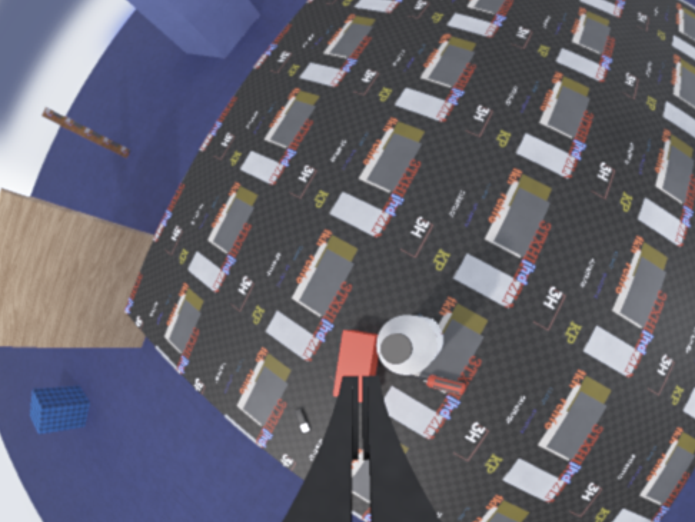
- estimated 3D distance, the block at pixel <356, 356> to the bottle at pixel <402, 346>: 192 mm
- deeper object, the bottle at pixel <402, 346> vs the USB stick at pixel <302, 419>: the USB stick
- foreground pick, the surface at <15, 301> vs the screwdriver at pixel <441, 383>: the screwdriver at pixel <441, 383>
- distance between the USB stick at pixel <302, 419> and the screwdriver at pixel <441, 383>: 239 mm
- 3D distance between the surface at <182, 66> and the surface at <115, 199>: 1102 mm
- closest to lens, the surface at <182, 66> or the block at pixel <356, 356>: the block at pixel <356, 356>
